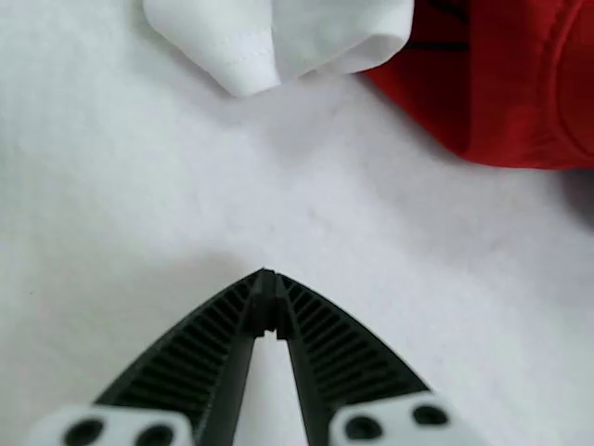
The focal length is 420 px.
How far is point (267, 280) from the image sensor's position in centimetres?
12.3

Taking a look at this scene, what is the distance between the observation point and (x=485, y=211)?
0.470ft

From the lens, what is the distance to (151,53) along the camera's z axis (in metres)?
0.154

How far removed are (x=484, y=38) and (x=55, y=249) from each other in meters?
0.156

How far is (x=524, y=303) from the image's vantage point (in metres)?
0.139

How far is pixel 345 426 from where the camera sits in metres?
0.071

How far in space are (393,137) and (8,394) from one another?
0.508 ft

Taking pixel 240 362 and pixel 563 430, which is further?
pixel 563 430

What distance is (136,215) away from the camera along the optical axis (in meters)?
0.145

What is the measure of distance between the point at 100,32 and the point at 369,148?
108mm

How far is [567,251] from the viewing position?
0.462 ft

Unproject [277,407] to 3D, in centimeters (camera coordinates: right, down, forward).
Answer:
(-0.6, 5.9, 13.5)

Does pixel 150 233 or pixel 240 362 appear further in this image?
pixel 150 233

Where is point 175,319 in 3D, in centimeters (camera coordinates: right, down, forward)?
(-4.0, 3.2, 13.9)

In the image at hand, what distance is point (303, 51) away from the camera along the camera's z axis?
5.70 inches

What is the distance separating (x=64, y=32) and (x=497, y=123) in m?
0.157

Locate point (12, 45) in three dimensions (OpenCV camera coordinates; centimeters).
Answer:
(-10.6, -6.6, 15.6)

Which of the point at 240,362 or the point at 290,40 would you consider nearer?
the point at 240,362

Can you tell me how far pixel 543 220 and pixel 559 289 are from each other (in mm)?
23

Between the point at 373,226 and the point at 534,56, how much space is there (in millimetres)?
68

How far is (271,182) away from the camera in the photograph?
0.146 m
